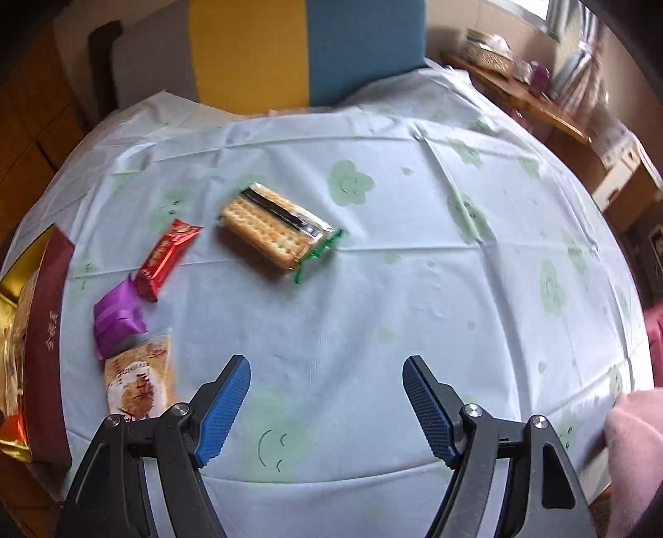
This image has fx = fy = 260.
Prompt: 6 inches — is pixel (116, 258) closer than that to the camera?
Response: No

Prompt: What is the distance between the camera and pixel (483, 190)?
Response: Around 9.3 inches

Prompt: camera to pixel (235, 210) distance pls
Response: Around 7.9 inches

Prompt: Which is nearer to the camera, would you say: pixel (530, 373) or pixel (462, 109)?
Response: Pixel (530, 373)

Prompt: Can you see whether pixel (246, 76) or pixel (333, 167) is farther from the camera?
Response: Pixel (246, 76)

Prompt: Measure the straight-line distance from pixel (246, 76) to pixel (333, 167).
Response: Around 26.5 inches

